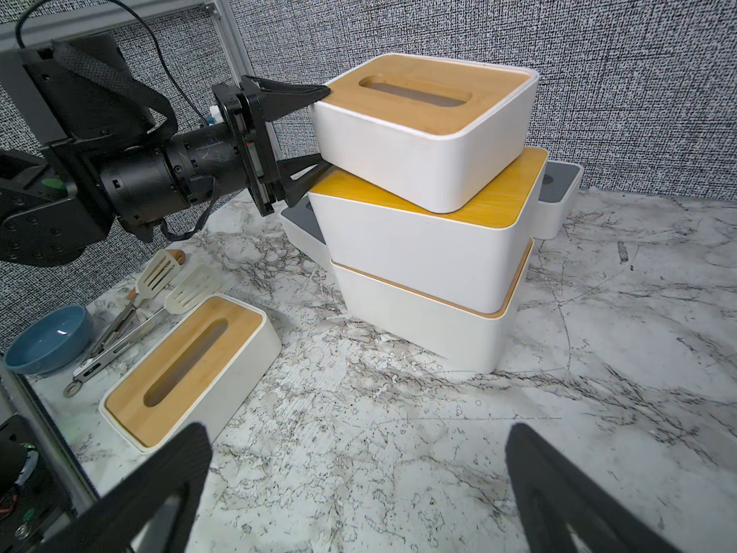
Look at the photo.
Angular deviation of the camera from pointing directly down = 49 deg
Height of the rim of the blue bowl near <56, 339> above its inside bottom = 0.027 metres
